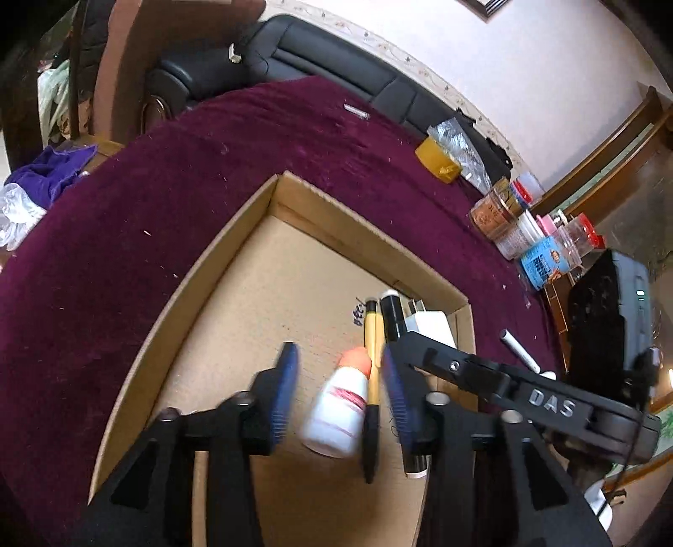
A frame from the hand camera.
what depth is the spot at (185, 394) at
[mm] -> Approximately 102 millimetres.
what depth is the spot at (274, 458) at
[mm] -> Approximately 108 millimetres.
what depth is the spot at (162, 149) at
[mm] -> Approximately 155 millimetres.
what depth is the spot at (403, 470) at
[mm] -> Approximately 138 millimetres.
what depth is the spot at (221, 420) at
[mm] -> Approximately 65 millimetres.
what depth is the spot at (506, 383) at
[mm] -> Approximately 88 millimetres.
How far is the spot at (162, 149) located from the spot at (274, 458)? [mm] -> I'd say 235 millimetres.
